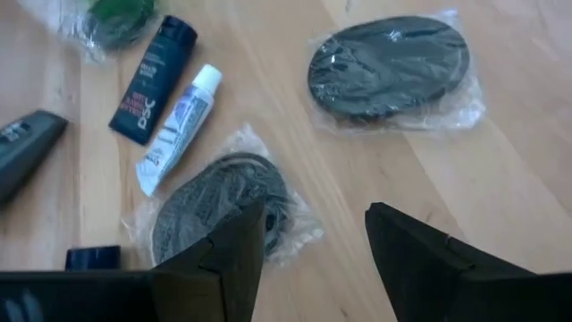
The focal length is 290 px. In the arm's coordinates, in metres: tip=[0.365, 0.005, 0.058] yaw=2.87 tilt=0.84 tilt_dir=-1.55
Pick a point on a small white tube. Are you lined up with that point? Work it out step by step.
Small white tube: at (193, 106)
Where the gripper would land, going straight down: (339, 241)
Gap right in the image ≈ -0.090 m
Gap up in the image ≈ 0.090 m
Image right, in the arm's axes = (cos(yaw), sin(yaw)) = (cos(2.87), sin(2.87)) = (-0.963, 0.268)
Image up, in the arm's axes = (-sin(yaw), cos(yaw)) = (-0.268, -0.963)
Move = gap right · image right + gap up · image up = -0.090 · (-0.963, 0.268) + 0.090 · (-0.268, -0.963) = (0.063, -0.111) m
New position = tip + move = (0.365, 0.005) + (0.063, -0.111) = (0.428, -0.106) m
Distance to move = √(0.063² + (-0.111)²) = 0.128 m
Lined up (within 0.02 m)? 0.128 ≥ 0.02, so no
